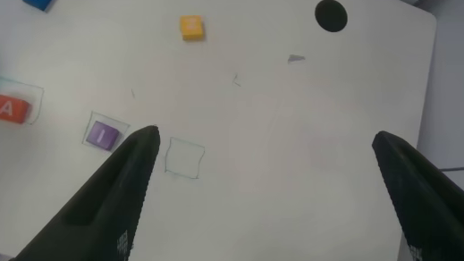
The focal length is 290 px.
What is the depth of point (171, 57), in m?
0.423
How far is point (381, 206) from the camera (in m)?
0.461
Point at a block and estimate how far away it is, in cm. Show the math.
Pixel: (10, 107)
Edges: (7, 120), (13, 97)
Span in the image = sqrt((13 - 7)^2 + (120 - 97)^2) = 24 px
Real span: about 2.9 cm
Depth = focal length * real span / span in the image = 290 * 2.9 / 24 = 35.0 cm
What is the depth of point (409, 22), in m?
0.517
